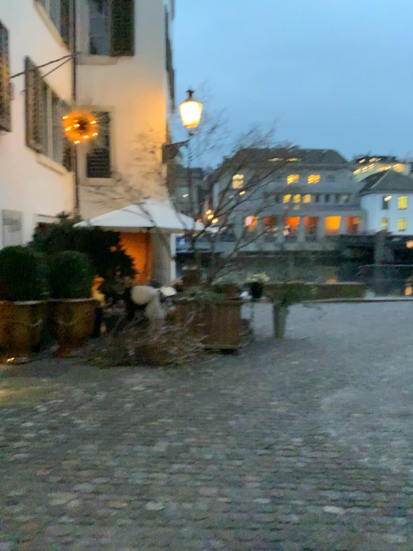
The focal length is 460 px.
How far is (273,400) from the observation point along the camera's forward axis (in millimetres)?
4277

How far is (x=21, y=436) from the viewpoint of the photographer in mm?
3191

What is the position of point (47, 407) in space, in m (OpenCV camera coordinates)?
(-1.34, 1.16, 3.86)

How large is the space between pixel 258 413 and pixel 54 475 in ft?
6.03

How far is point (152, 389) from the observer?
14.8 feet

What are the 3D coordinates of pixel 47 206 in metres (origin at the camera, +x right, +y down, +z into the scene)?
(-0.98, -0.39, 2.82)

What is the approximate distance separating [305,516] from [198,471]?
0.73 meters

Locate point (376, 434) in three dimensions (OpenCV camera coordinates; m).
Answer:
(1.30, 1.26, 3.48)

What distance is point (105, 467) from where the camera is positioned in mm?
2799

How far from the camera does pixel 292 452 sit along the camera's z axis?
123 inches

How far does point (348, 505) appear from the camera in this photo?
2.46 m

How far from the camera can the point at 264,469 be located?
2857mm

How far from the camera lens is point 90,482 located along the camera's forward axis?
8.52 feet

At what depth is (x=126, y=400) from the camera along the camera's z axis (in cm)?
413
